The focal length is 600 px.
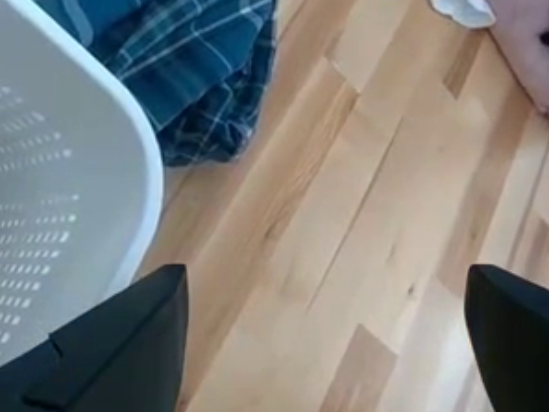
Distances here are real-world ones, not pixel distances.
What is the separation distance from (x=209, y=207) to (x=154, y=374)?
0.284 meters

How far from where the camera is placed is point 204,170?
0.367m

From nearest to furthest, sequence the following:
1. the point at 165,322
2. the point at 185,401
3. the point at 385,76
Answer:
the point at 165,322
the point at 185,401
the point at 385,76

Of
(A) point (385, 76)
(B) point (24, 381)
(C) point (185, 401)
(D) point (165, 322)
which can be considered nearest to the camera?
(B) point (24, 381)

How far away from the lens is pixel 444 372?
476mm

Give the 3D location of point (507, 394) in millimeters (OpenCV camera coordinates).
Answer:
(34, 27, 88)

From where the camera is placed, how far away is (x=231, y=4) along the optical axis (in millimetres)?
242

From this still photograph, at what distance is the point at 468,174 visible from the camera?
0.524 metres

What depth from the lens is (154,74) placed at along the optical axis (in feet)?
0.733

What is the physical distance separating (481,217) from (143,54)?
393 mm

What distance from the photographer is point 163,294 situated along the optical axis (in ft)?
0.294

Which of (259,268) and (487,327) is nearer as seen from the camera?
(487,327)

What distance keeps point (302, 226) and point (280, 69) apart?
0.358 feet

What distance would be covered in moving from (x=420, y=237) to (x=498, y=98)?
0.180 m

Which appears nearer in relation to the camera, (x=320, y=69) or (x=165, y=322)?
(x=165, y=322)

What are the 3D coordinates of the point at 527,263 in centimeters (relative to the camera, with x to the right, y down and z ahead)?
(23.6, 5.3, 56.1)

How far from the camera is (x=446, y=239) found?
49.5 centimetres

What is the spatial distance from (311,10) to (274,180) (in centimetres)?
13.5

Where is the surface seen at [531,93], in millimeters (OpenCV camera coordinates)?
(254, -112, 592)

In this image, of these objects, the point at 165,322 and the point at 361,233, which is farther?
the point at 361,233

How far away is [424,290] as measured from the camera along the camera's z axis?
47.3 centimetres

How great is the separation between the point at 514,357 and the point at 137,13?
17.9cm

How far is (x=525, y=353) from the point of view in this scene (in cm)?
8.2
